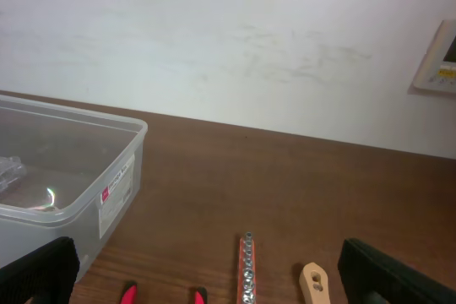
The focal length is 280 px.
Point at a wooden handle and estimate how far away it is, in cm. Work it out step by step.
Position in the image: (314, 279)
Edge pixels: (300, 285), (327, 282)
Size in pixels = sqrt((327 - 300)**2 + (285 - 282)**2) = 27 px
Physical size ~ 2.6 cm
Distance from the camera = focal length * physical size / size in pixels = 280 * 2.6 / 27 = 27.0 cm
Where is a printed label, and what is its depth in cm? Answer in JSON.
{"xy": [115, 193], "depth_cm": 27.8}
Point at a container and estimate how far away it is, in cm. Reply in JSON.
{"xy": [40, 160], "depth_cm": 40.3}
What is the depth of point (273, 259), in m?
0.309
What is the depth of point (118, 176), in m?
0.270
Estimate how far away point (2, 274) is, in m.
0.066
